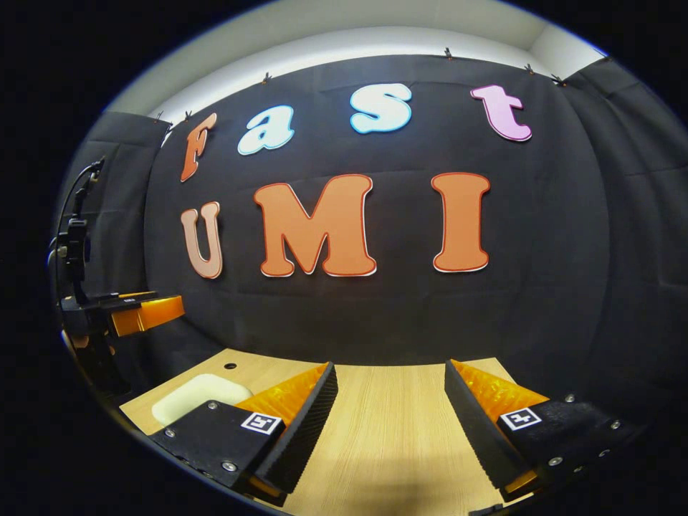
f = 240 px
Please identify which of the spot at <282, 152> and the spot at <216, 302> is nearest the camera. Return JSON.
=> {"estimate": "spot at <282, 152>"}
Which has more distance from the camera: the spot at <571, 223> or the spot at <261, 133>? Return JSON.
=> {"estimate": "spot at <261, 133>"}
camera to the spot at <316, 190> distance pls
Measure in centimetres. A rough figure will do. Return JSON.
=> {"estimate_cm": 61}
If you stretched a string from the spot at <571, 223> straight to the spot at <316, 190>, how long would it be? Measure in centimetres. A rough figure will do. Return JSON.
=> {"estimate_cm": 77}
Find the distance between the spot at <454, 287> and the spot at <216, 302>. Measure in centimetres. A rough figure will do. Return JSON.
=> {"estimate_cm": 85}
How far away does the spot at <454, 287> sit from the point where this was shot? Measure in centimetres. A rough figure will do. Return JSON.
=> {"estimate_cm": 57}
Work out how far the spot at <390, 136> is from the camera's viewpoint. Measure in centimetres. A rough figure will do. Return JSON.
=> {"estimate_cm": 53}
